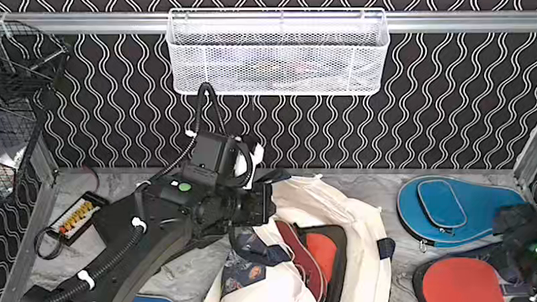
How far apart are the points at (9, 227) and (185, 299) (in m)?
0.433
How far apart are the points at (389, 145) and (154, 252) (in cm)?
80.9
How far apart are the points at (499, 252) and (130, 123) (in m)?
0.870
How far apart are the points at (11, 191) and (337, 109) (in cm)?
70.4
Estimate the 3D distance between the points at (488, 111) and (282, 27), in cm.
53.3
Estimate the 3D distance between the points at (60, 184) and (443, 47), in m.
0.929
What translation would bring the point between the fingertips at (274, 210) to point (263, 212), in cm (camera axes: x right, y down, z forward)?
-2.1, 0.7, -11.0
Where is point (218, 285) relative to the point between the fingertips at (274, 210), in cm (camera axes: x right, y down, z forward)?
-10.6, 14.2, 7.5
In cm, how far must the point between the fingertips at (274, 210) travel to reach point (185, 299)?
28.3
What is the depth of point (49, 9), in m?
0.956
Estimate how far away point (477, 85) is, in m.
1.086
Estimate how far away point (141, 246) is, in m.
0.558
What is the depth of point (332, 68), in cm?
97.2
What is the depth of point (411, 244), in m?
1.098
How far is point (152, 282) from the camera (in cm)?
103.5
